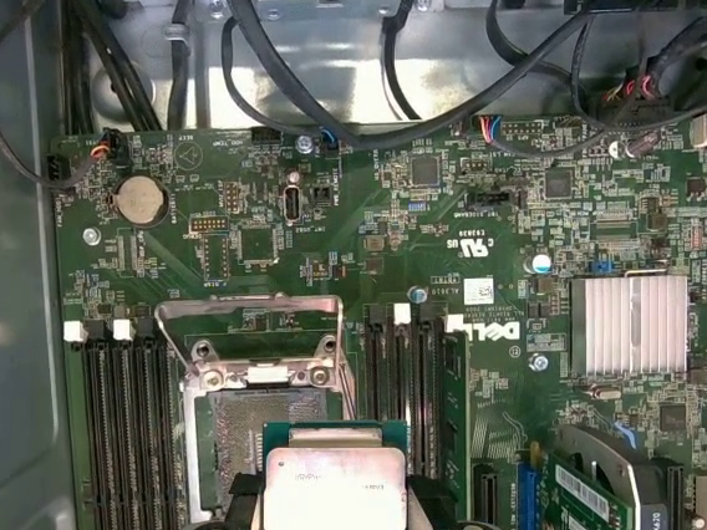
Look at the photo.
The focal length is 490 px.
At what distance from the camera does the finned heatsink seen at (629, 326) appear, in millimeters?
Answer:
About 212 mm from the camera.
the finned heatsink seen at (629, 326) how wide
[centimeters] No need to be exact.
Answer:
Somewhere near 5 cm.
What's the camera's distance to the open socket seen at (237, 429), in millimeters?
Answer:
219 mm from the camera.
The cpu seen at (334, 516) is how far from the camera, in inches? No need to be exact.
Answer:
The depth is 6 in.
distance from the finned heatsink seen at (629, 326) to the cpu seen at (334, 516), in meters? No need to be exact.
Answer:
~0.16 m
